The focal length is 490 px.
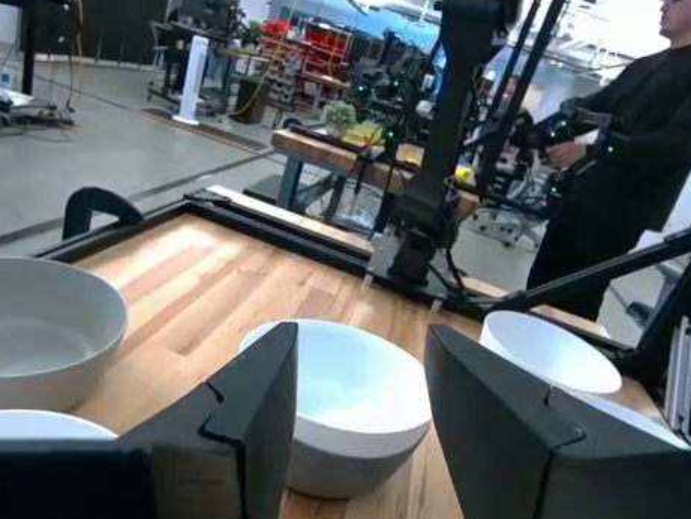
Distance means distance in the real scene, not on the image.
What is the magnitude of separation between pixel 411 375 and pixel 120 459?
396mm

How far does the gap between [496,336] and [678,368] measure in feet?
0.836

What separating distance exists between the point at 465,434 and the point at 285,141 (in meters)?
1.664

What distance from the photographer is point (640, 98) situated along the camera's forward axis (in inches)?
52.28

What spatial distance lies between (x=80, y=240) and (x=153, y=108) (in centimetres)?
469.1

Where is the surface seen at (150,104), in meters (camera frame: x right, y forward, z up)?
(-1.946, 4.762, 1.547)

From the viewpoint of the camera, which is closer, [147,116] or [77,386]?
[77,386]

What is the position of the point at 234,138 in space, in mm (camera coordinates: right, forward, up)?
(-1045, 4531, 1132)

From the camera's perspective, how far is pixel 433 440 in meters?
0.440

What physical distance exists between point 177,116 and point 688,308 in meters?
4.708

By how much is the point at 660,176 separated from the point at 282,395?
1499 millimetres

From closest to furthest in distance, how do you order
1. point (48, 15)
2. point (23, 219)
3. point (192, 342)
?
point (192, 342) < point (23, 219) < point (48, 15)

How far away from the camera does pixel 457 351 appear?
0.091 meters

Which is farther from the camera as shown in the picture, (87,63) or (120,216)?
(87,63)

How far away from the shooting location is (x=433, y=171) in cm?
64.4

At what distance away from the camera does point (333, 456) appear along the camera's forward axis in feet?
1.034

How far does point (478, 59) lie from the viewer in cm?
55.9

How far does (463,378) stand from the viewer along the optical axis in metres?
0.085

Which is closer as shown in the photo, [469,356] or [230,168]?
[469,356]

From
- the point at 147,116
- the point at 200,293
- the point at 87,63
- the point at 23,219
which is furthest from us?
the point at 87,63

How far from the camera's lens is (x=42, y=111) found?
350.6 cm

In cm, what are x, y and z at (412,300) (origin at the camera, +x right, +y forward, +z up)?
(9.7, 70.8, -6.0)

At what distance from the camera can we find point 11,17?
140.84 inches
